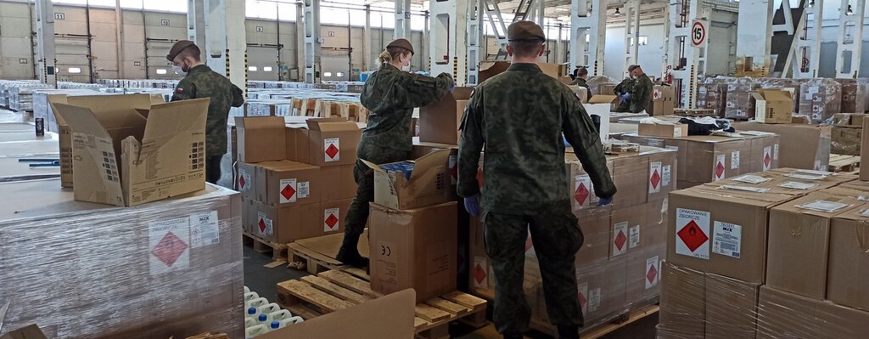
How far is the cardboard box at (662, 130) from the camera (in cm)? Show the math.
Edge pixels: (637, 130), (687, 130)
Actual size: about 37.6 cm
Apparent size = 687 - 637 = 50 px
Focal length: about 670 px
Depth = focal length * actual size / apparent size = 670 * 37.6 / 50 = 503.8 cm
